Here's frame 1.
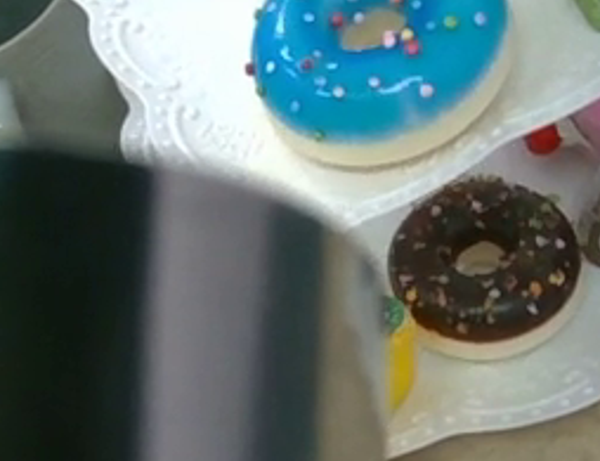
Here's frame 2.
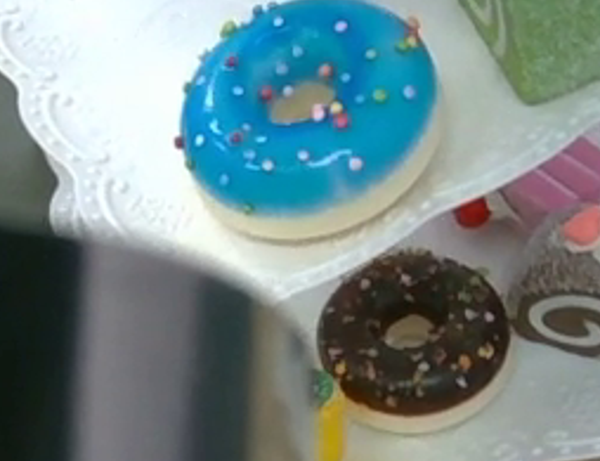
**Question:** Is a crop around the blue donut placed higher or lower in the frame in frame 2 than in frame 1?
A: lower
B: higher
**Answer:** A

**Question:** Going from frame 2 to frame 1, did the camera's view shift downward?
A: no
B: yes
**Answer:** B

